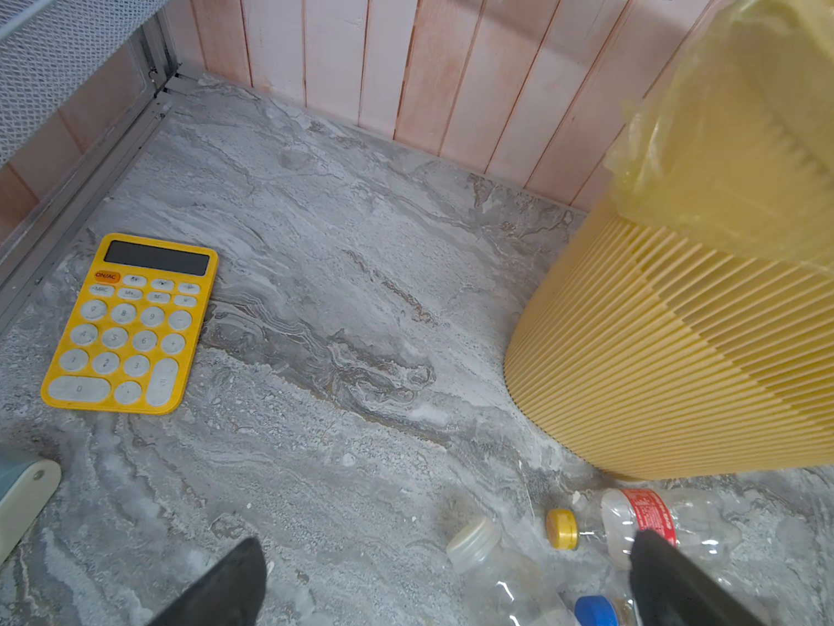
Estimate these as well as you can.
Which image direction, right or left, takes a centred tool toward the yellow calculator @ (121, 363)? left
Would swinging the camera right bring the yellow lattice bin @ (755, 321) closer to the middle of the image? yes
